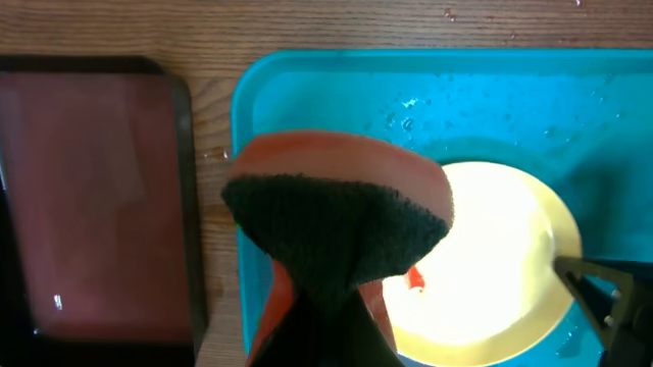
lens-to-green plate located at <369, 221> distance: no green plate in this image
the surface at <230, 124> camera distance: 0.28 m
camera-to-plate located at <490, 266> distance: 0.29 m
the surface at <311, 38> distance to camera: 0.26 m
